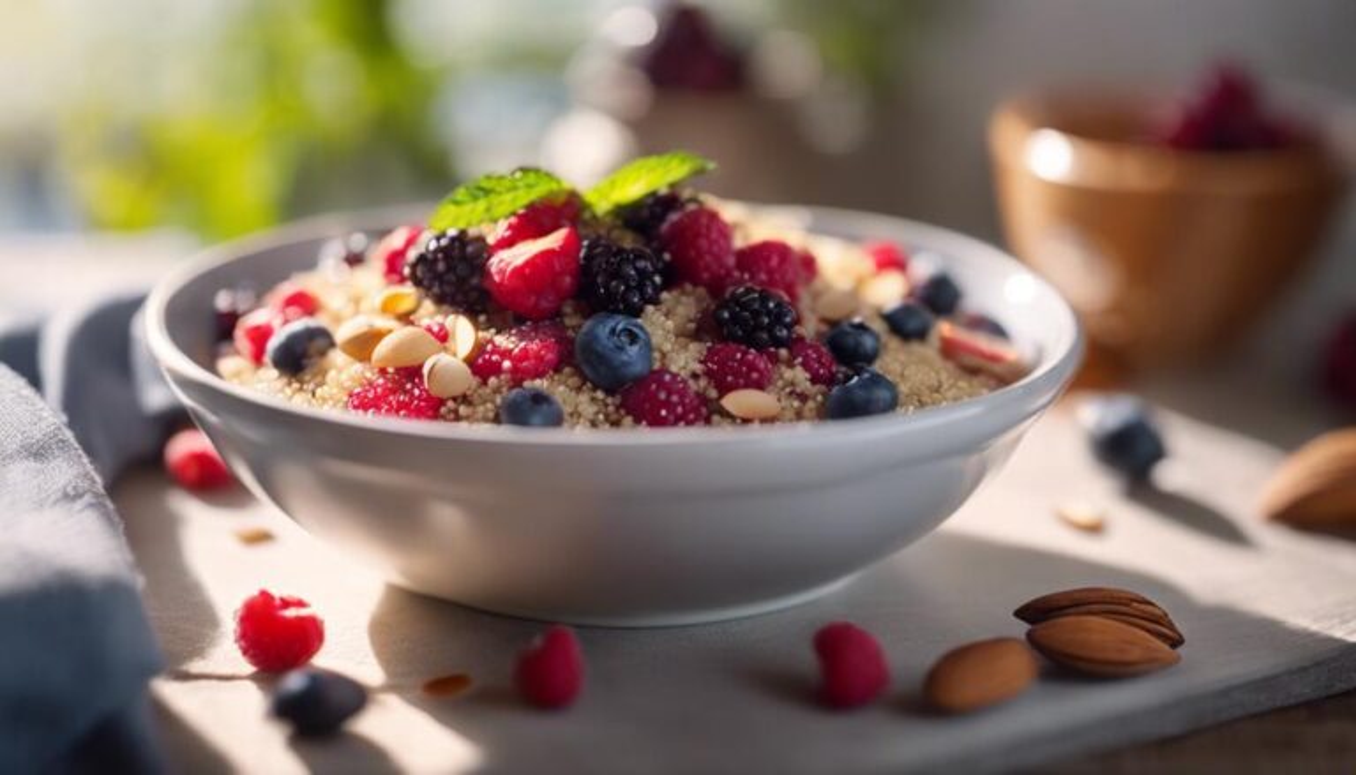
> Estimate how far the white ceramic bowl at <613, 484> lies from the whole almond at <1100, 647> in the physical scene.
roughly 91 mm
> Give the true size of the breakfast bowl of berries and quinoa at <613, 387> along its longest axis.
I'd say 157 mm.
> distance the green mint garnish at <493, 198> and the breakfast bowl of berries and quinoa at <613, 387>
Roughly 53 mm in a straight line.
> Tell me the actual length of the raspberry at <525, 352>.
That's around 18 mm.
> Give me the direct distance from the raspberry at <525, 352> to the wooden bowl at <1155, 223>.
Roughly 215 mm in a straight line.
